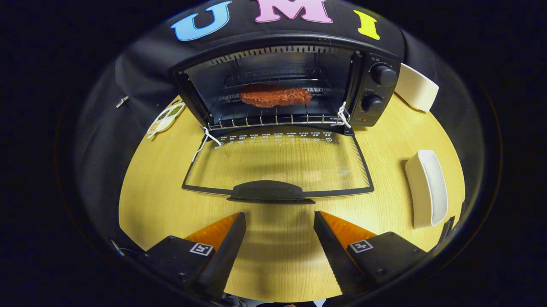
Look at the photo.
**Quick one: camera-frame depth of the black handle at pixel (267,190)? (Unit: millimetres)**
About 196 mm

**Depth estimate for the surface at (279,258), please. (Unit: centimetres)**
About 14.4 cm

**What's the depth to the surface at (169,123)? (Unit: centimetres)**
About 32.1 cm

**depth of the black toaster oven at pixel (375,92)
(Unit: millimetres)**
About 150 mm

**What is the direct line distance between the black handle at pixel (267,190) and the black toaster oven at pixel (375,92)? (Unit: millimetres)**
About 240 mm

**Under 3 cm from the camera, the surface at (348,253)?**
No

